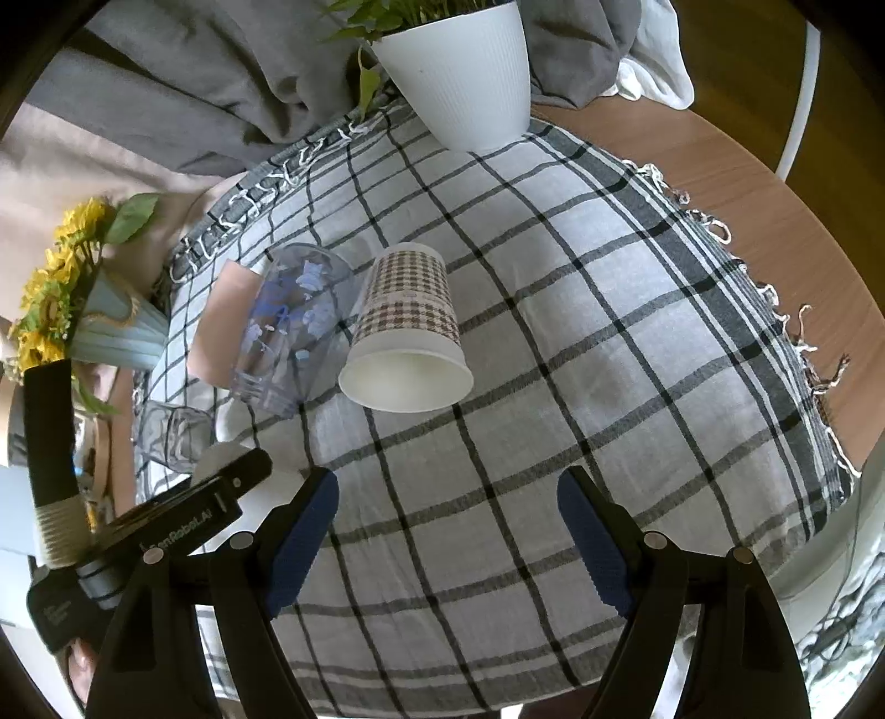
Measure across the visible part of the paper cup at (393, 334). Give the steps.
Real size ~ 10.1 cm
Edge pixels: (375, 261), (414, 413)
Size in the image = sqrt((414 - 375)**2 + (413 - 261)**2) = 157 px
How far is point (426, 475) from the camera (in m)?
0.205
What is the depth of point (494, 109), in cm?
24.1
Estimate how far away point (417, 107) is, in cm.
25.8
